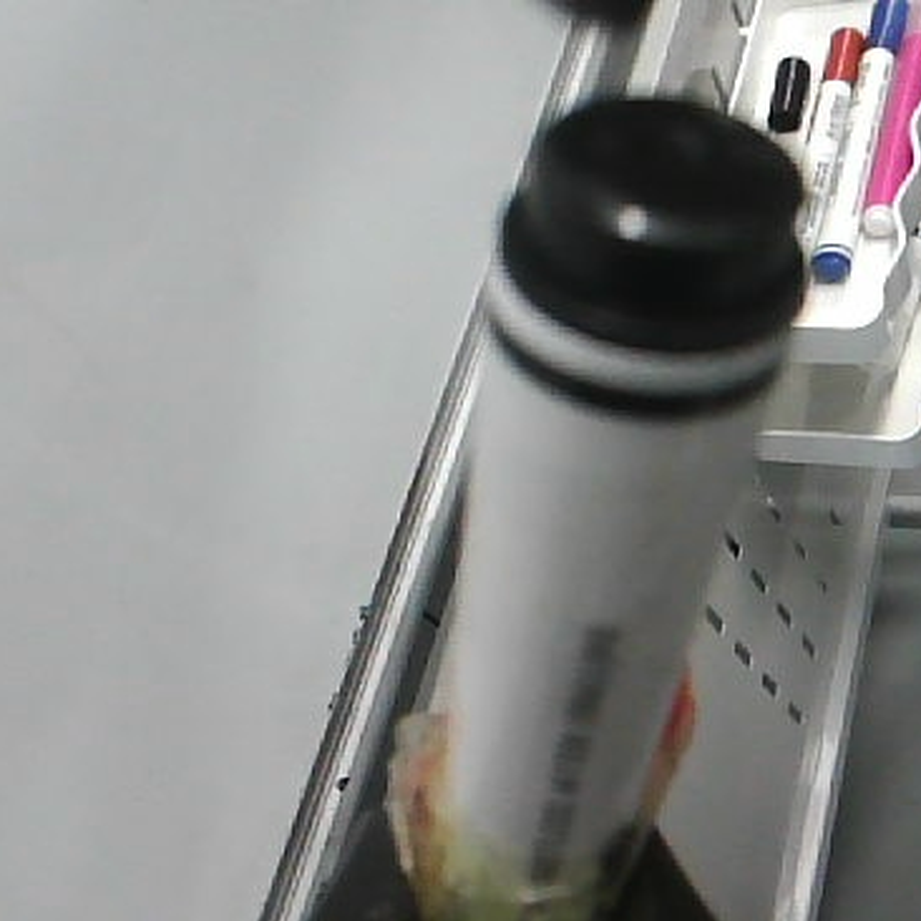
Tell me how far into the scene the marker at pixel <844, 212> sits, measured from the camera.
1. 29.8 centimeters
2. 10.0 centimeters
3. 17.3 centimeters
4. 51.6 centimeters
4. 51.6 centimeters
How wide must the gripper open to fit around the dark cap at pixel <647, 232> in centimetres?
1.3 centimeters
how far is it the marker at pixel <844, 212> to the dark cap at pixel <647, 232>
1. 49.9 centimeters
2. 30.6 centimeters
1. 49.9 centimeters
